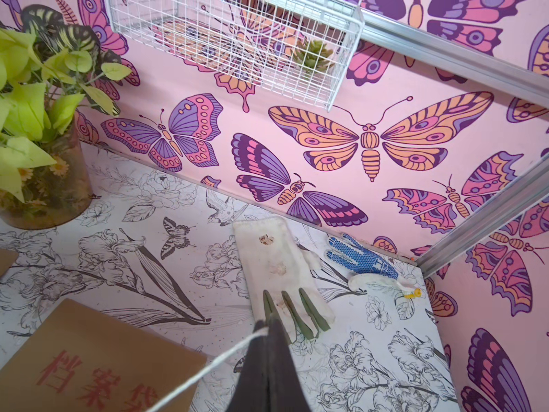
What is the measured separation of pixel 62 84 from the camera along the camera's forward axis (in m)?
0.33

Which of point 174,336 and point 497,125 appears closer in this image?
point 174,336

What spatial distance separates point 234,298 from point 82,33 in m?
0.46

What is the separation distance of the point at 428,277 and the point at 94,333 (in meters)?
0.74

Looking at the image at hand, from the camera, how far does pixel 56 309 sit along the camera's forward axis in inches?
13.41

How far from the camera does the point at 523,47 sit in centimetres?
34.2

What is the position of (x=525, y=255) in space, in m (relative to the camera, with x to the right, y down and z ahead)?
(0.457, 0.084, 0.439)

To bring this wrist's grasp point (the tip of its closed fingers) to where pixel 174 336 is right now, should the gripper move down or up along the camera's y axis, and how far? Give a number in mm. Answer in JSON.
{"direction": "down", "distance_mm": 144}

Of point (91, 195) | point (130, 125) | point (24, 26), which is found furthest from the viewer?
point (130, 125)

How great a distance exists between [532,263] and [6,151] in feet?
2.58

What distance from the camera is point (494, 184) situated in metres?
0.48

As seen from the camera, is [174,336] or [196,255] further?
[196,255]

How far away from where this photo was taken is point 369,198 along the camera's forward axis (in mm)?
553

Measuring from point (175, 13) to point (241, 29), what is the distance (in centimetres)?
12.2

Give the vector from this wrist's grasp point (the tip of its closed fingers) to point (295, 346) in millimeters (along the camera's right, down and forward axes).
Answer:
(39, 179, 313)

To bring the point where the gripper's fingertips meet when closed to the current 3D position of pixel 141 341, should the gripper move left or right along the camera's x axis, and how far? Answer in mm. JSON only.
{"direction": "left", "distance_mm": 200}

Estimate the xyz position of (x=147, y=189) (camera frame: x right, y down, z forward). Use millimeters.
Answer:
(-297, -36, 527)

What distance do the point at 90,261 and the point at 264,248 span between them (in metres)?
0.32

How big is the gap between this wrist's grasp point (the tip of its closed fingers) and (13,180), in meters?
0.35

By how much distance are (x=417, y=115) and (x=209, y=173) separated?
0.46 meters

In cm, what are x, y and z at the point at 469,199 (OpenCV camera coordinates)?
(41.8, -1.2, 51.1)

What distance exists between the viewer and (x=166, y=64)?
444 mm

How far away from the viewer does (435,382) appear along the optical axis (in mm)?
437

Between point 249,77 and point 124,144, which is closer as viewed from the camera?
point 249,77

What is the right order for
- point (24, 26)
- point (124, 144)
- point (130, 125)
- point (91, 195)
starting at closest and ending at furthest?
point (24, 26)
point (91, 195)
point (130, 125)
point (124, 144)

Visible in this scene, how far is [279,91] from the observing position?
440 mm

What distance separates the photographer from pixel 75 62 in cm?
33.0
